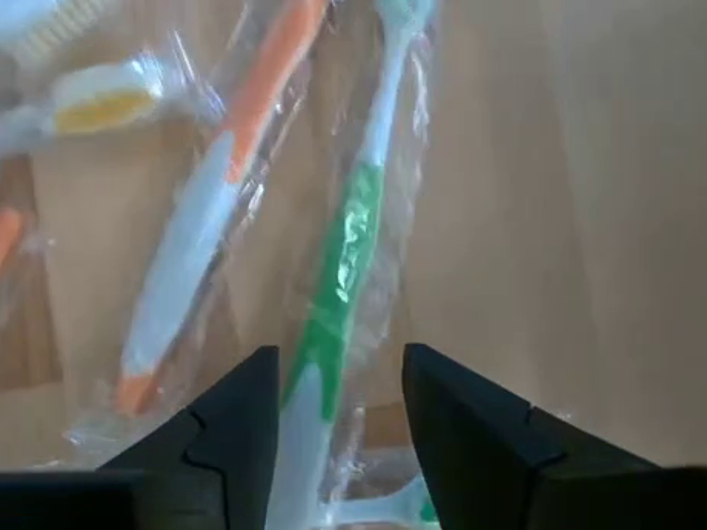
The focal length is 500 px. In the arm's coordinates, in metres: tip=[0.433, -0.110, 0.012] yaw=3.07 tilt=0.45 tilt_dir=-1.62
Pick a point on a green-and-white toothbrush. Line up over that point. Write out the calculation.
Green-and-white toothbrush: at (341, 277)
Where the gripper would land: (345, 357)
Gap right in the image ≈ -0.001 m
Gap up in the image ≈ 0.019 m
Image right, in the arm's axes = (cos(yaw), sin(yaw)) = (cos(3.07), sin(3.07)) = (-0.997, 0.072)
Image up, in the arm's axes = (-sin(yaw), cos(yaw)) = (-0.072, -0.997)
Move = gap right · image right + gap up · image up = -0.001 · (-0.997, 0.072) + 0.019 · (-0.072, -0.997) = (0.000, -0.019) m
Goal = tip + move = (0.433, -0.110) + (0.000, -0.019) = (0.433, -0.129) m
Length of the move = √(0.000² + (-0.019)²) = 0.019 m
Already lined up (within 0.02 m)? 0.019 < 0.02, so yes
